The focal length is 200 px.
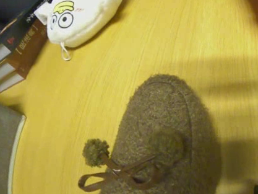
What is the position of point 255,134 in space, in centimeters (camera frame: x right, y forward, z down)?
(11.3, 15.5, 4.0)

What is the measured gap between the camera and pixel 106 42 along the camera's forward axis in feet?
1.16

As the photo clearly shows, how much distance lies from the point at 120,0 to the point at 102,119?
10.34 inches

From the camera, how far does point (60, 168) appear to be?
25.7cm

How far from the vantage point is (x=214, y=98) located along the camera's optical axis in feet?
0.65

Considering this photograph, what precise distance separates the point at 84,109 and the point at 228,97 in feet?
0.63

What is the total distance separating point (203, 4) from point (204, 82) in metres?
0.19

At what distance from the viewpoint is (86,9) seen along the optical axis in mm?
322

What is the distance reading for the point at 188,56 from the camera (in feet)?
0.80

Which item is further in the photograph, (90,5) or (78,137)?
(90,5)

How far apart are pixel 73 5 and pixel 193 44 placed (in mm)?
231

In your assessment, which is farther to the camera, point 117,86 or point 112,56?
point 112,56

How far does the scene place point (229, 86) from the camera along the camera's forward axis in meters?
0.20

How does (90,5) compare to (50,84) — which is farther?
(50,84)

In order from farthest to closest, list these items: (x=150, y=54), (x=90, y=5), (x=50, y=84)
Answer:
(x=50, y=84) > (x=90, y=5) > (x=150, y=54)

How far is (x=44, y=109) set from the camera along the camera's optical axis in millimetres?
345

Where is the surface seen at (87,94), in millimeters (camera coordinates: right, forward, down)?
(-63, 300, -5)

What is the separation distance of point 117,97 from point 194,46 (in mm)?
124

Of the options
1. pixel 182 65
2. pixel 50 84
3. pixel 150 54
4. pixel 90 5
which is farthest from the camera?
pixel 50 84

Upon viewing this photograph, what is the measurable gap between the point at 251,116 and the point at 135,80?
0.15m

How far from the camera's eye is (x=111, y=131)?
0.791 feet

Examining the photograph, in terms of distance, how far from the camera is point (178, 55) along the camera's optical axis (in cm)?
25.4

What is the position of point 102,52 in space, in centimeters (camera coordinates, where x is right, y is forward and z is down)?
(-4.9, 34.0, -8.4)
